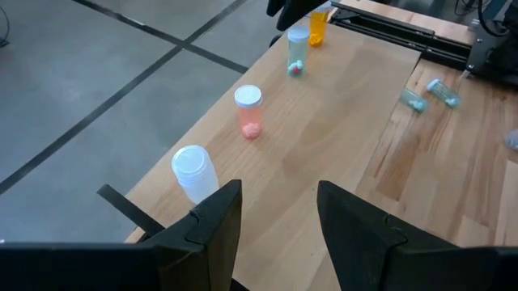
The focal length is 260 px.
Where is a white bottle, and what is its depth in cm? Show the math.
Pixel: (191, 162)
Edge pixels: (178, 180), (213, 165)
Size in pixels = √((213 − 178)² + (180 − 165)²) = 38 px
Real size ≈ 3.2 cm
Depth = focal length × real size ÷ size in pixels = 260 × 3.2 ÷ 38 = 21.9 cm
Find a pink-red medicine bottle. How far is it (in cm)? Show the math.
Pixel: (247, 95)
Edge pixels: (239, 112), (261, 112)
Size in pixels = 261 − 239 = 22 px
Real size ≈ 2.2 cm
Depth = focal length × real size ÷ size in pixels = 260 × 2.2 ÷ 22 = 26.0 cm
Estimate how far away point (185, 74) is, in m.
1.812
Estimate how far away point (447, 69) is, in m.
0.574
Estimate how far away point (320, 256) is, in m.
0.228
